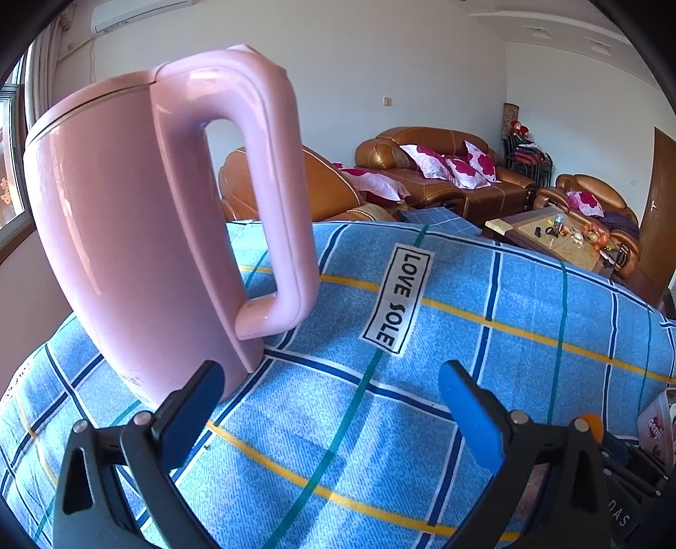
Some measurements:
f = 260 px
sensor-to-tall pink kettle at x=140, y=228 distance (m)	0.094
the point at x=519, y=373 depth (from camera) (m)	0.152
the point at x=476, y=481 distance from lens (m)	0.107
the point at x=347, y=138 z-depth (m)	2.018
